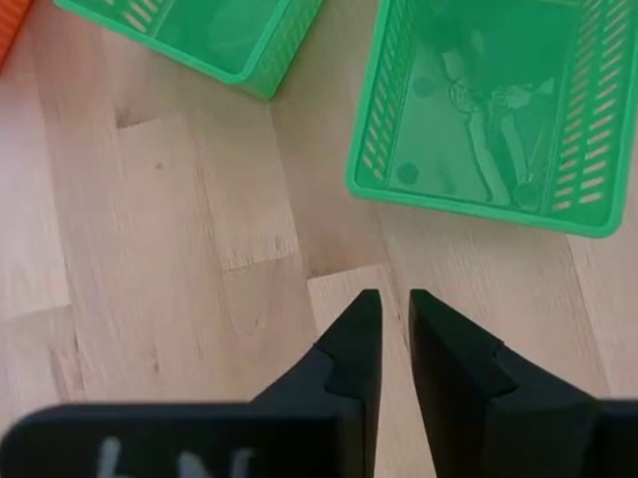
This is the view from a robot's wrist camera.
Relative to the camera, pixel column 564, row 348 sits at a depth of 21.0 centimetres.
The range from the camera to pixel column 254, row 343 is 24.1 centimetres.
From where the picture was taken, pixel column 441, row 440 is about 7.8 centimetres away.
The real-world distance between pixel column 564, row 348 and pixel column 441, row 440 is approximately 16.9 centimetres.
